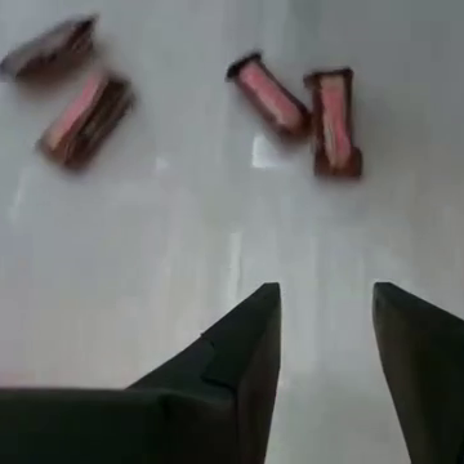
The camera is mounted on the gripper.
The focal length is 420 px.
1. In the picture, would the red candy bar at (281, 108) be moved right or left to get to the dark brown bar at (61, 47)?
Left.
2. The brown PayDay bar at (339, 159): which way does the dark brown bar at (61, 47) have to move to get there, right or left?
Right.
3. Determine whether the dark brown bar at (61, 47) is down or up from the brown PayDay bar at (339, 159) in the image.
Up.
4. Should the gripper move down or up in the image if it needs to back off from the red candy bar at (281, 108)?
Down.
